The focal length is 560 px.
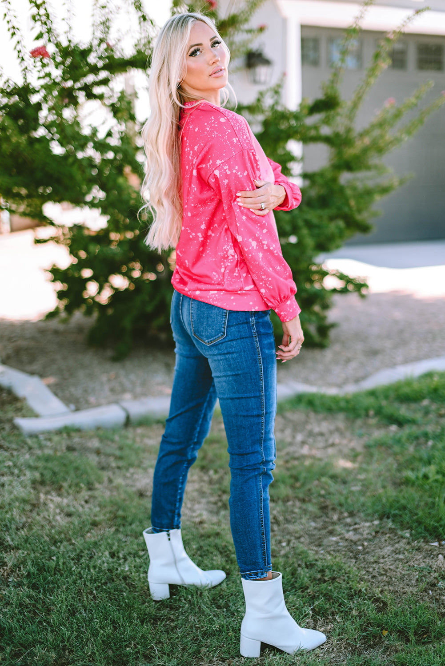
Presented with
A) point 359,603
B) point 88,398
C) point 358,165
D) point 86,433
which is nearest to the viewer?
point 359,603

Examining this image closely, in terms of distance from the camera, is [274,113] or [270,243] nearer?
[270,243]

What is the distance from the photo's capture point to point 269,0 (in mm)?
7695

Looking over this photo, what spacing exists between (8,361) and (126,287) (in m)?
1.07

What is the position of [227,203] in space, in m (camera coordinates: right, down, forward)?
(0.01, -0.35, 1.51)

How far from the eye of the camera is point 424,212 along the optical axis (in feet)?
34.3

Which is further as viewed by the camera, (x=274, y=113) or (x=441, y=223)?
(x=441, y=223)

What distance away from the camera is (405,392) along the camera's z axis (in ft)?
11.8

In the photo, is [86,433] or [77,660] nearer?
[77,660]

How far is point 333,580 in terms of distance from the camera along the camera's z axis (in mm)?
2012

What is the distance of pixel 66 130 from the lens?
3.20 meters

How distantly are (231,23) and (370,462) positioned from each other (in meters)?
2.95

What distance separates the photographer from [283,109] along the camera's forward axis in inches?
158

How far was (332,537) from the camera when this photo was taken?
90.5 inches

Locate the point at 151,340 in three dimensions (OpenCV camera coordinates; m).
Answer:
(-0.60, 0.06, 4.78)

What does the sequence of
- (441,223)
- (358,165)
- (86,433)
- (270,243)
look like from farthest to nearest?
(441,223) → (358,165) → (86,433) → (270,243)

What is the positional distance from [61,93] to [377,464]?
106 inches

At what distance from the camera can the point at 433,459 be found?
8.84 feet

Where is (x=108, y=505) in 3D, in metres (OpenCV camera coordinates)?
(-0.50, 0.76, 2.49)

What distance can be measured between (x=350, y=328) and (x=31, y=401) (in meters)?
3.13

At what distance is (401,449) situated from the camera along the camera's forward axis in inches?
115

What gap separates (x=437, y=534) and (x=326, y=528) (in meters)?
0.44

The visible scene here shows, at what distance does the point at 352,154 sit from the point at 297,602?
3680mm
